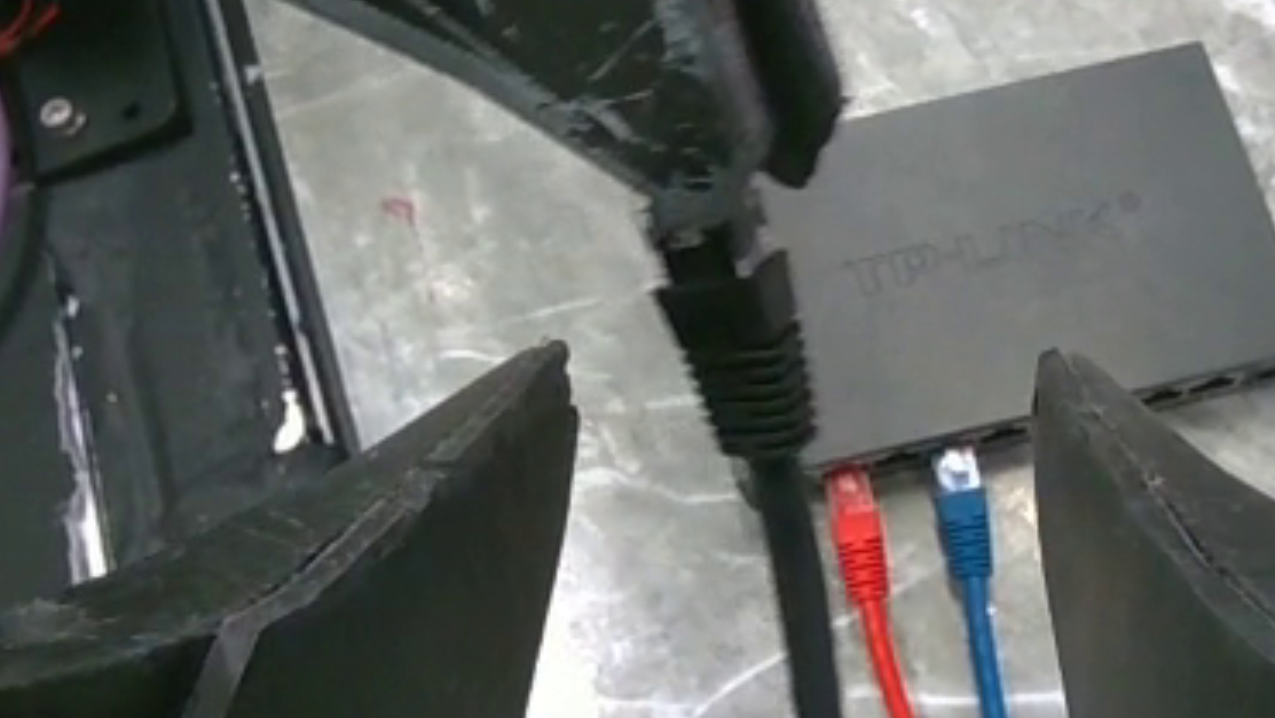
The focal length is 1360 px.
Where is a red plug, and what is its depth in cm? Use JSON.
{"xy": [860, 530], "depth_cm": 35.1}
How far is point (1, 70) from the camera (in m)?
0.449
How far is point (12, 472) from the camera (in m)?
0.391
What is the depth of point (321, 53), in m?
0.454
